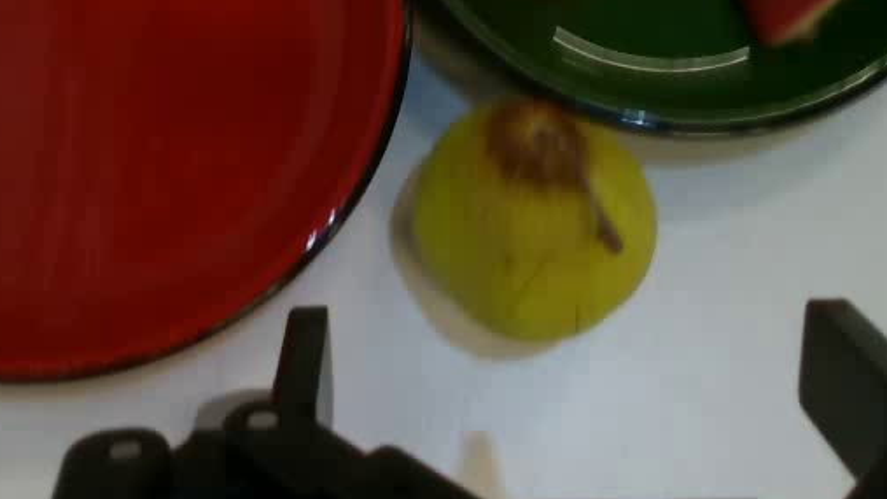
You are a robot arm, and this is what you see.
* **gripper opening for the pear at [534, 216]:** 74 millimetres
* **larger camera distance the pear at [534, 216] or the red plate at [107, 46]:** The red plate
